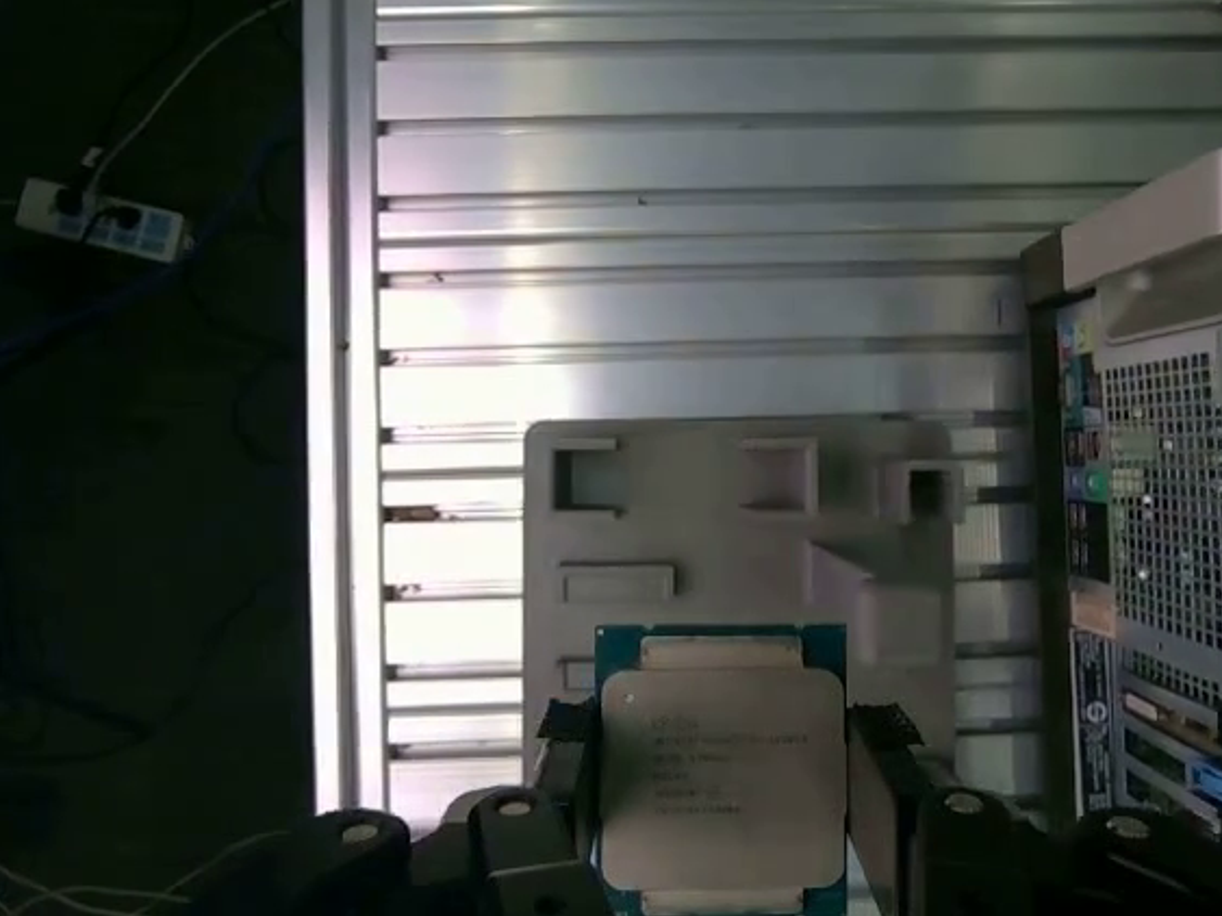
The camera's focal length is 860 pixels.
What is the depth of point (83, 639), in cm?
121.3
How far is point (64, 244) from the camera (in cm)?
122.8
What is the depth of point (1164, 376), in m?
0.344
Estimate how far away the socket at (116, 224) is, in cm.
121.0
